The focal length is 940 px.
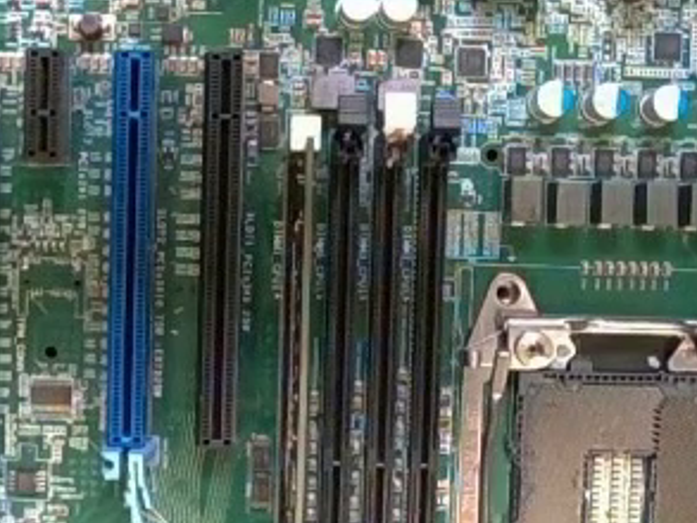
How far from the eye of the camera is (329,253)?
217 millimetres

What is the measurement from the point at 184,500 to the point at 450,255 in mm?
85

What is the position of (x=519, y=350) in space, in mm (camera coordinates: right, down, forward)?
(39, 21, 220)

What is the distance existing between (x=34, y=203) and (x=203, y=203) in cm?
4.1

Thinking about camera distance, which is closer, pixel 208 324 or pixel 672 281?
pixel 208 324

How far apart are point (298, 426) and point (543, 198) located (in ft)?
0.25

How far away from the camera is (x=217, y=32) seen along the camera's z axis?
0.713 feet

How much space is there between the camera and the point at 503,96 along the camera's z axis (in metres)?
0.23

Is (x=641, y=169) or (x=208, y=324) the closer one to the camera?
(x=208, y=324)

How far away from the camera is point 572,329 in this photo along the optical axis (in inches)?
8.76

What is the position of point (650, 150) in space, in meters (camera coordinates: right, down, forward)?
(0.070, -0.026, 0.228)

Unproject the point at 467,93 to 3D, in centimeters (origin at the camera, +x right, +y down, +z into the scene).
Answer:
(2.7, -3.9, 22.4)

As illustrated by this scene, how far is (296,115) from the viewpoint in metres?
0.20

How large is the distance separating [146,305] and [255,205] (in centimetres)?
3.4

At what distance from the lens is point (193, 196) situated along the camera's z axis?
0.712 ft

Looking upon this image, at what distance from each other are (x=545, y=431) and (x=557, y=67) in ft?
0.28

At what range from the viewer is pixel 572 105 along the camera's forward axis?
226mm

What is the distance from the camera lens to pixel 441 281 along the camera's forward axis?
218mm

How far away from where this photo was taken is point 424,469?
219 mm

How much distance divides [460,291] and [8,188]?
10.8 centimetres
